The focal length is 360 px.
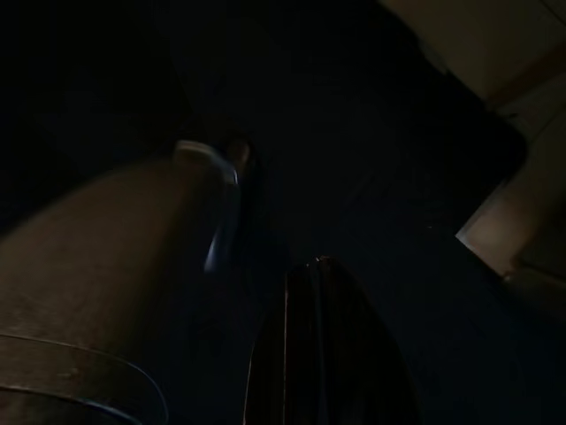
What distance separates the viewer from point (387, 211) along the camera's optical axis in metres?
0.65

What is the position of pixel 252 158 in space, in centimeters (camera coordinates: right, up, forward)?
(-5.6, 8.7, 62.5)

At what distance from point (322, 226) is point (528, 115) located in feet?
1.38

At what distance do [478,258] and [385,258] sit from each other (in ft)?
0.58

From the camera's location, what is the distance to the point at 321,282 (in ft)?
0.28

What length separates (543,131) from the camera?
65.0cm

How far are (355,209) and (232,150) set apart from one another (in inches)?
9.54

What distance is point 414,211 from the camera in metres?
0.65

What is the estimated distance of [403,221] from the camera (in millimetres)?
654

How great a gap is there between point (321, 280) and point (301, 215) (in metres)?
0.55

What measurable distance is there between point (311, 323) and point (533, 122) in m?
0.75

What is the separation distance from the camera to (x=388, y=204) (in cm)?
65.0

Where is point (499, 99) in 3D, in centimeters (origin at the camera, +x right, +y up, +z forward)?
(38.2, 19.3, 63.5)

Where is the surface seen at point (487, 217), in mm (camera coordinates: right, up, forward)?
(379, -18, 666)

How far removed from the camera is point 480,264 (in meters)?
0.67

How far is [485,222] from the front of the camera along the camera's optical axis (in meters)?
0.67

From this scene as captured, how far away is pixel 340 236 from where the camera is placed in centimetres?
65.2

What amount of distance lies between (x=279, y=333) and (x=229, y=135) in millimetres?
574
